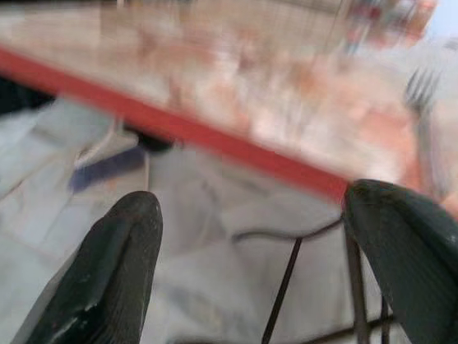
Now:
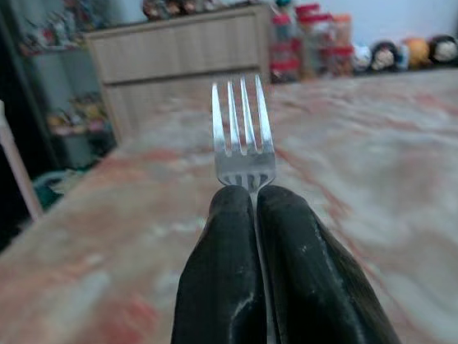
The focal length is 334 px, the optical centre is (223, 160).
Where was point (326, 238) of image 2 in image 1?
on the gripper
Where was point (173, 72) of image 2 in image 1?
out of view
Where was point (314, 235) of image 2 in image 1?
on the gripper
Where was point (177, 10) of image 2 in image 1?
out of view
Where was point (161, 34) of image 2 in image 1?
out of view
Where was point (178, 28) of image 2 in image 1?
out of view
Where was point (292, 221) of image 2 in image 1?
on the gripper
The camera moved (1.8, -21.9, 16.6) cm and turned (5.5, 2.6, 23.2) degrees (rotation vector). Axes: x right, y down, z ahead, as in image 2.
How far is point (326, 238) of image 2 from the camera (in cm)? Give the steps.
Match in image 1: it moves with the camera, so can't triangulate
Depth ≈ 6.9 cm
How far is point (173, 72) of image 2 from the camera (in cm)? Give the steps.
Match in image 1: out of view, so can't triangulate
Depth ≈ 115.1 cm
